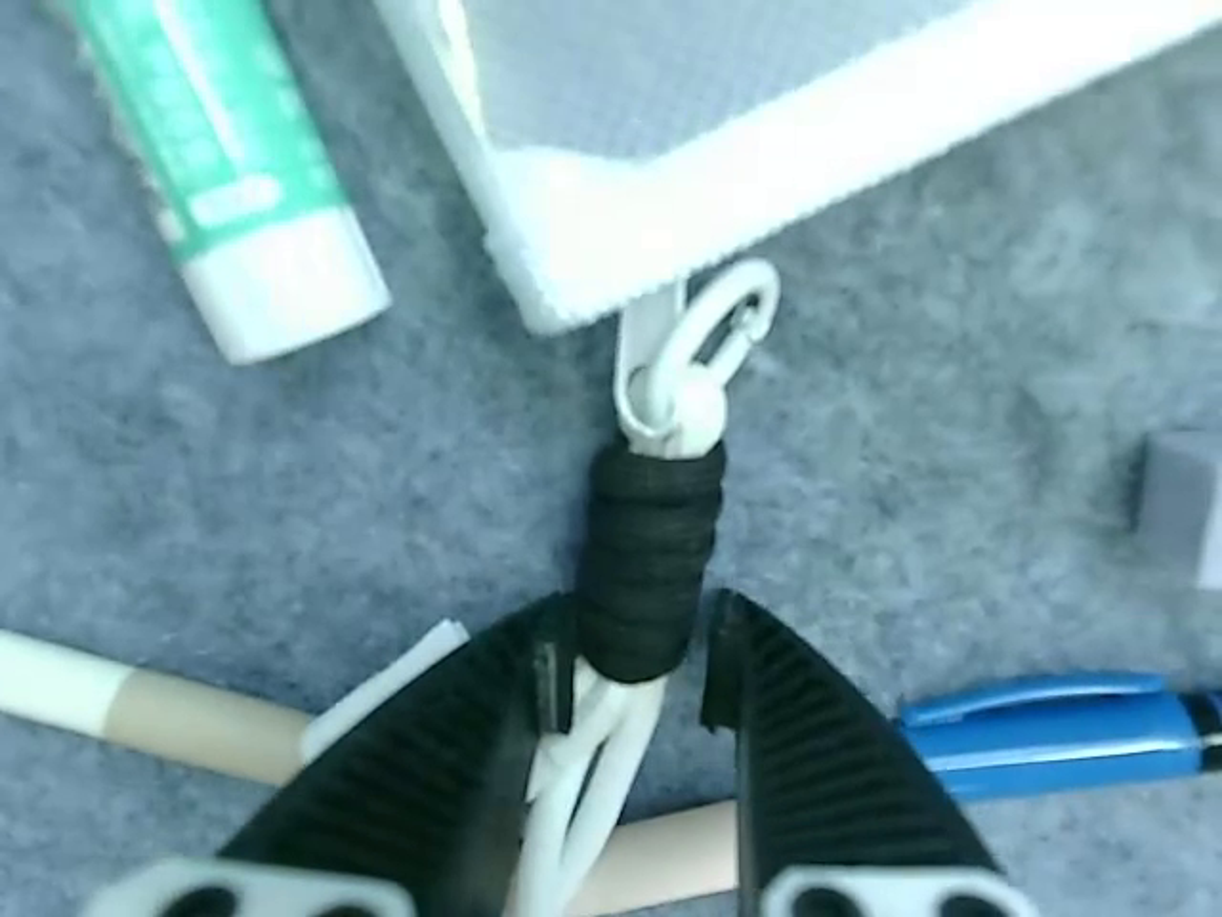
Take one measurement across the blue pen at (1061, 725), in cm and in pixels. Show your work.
True size ~ 1.5 cm
Endpoints: (1056, 677), (1069, 787)
Size in the image = sqrt((1069 - 1056)**2 + (787 - 677)**2) = 111 px
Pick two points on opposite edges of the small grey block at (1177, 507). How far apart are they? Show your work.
True size ~ 1.7 cm
Endpoints: (1177, 432), (1177, 568)
Size in the image = 568 - 432 = 136 px
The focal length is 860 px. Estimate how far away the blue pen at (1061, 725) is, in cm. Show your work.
Distance from the camera = focal length * true size / size in the image = 860 * 1.5 / 111 = 11.6 cm
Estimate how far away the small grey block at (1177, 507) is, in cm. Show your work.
Distance from the camera = focal length * true size / size in the image = 860 * 1.7 / 136 = 10.8 cm
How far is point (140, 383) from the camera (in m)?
0.113
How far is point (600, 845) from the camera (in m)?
0.125
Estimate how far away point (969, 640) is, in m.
0.123
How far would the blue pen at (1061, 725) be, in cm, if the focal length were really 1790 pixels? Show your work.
Distance from the camera = focal length * true size / size in the image = 1790 * 1.5 / 111 = 24.2 cm
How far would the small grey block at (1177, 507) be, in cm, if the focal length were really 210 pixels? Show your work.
Distance from the camera = focal length * true size / size in the image = 210 * 1.7 / 136 = 2.6 cm
